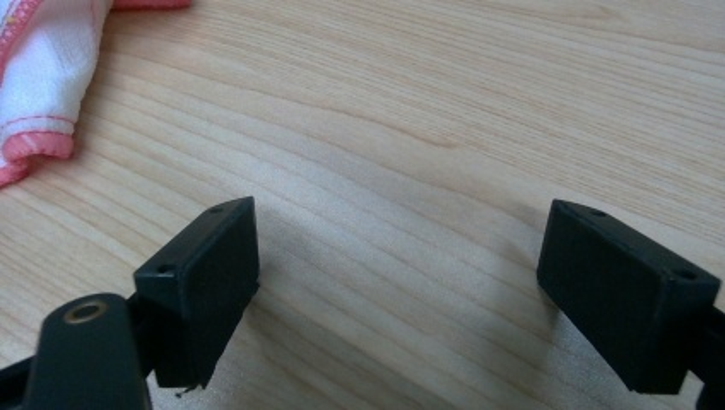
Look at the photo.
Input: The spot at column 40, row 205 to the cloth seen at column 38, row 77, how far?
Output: 4.1 centimeters
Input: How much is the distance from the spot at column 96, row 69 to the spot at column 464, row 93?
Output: 13.9 centimeters
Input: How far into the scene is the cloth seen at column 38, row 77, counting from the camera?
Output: 11.7 centimeters
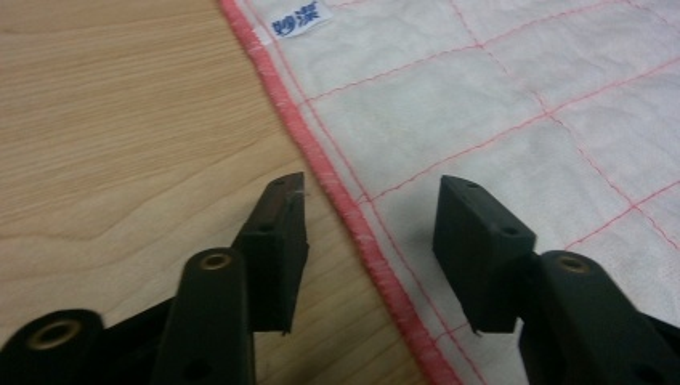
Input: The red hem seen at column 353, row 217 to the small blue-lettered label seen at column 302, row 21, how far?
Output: 10.0 centimeters
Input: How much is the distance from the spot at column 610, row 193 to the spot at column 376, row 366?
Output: 10.3 centimeters
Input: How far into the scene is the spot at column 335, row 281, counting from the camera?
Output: 10.3 centimeters
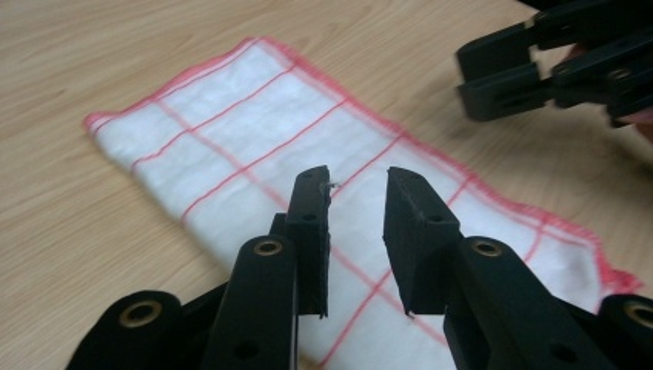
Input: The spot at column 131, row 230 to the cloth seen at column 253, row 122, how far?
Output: 8.9 centimeters
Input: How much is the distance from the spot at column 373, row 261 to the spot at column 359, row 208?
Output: 2.8 centimeters
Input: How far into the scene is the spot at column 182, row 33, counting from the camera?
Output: 26.5 centimeters
